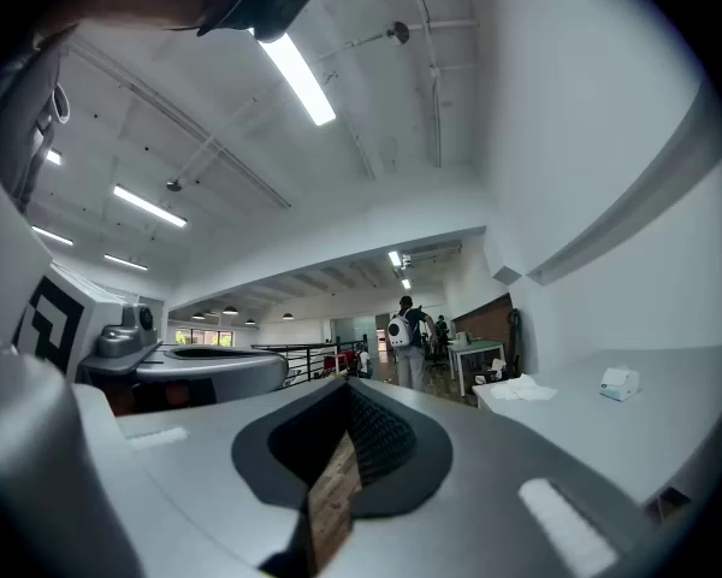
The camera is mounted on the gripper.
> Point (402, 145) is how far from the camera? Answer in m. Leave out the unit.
1.92
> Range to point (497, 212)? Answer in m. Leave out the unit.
1.67
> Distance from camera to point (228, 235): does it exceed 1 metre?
yes
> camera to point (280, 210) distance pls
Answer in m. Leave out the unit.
2.88
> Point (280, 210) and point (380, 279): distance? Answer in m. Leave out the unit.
4.31
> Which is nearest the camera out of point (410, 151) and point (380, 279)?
point (410, 151)
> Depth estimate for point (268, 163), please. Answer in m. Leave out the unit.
2.01
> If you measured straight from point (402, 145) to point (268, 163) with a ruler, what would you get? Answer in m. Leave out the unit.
1.79
